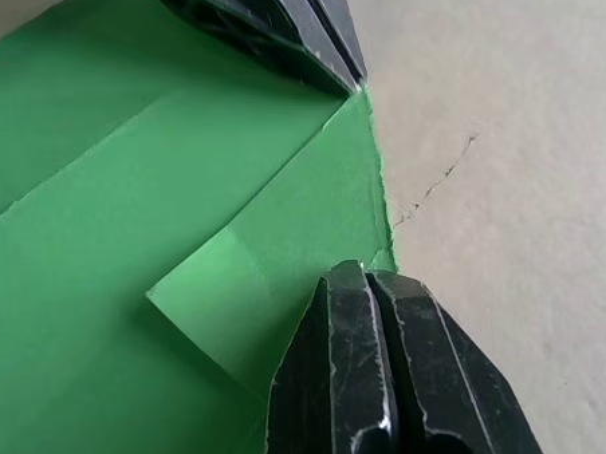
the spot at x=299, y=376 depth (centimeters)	6.7
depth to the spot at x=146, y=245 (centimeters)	10.8
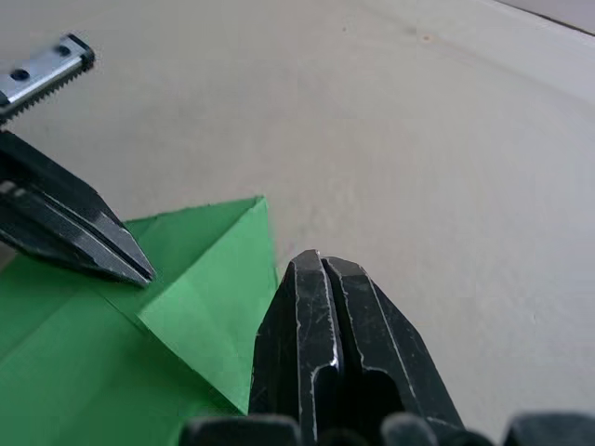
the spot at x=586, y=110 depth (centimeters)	17.4
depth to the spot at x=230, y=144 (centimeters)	18.2
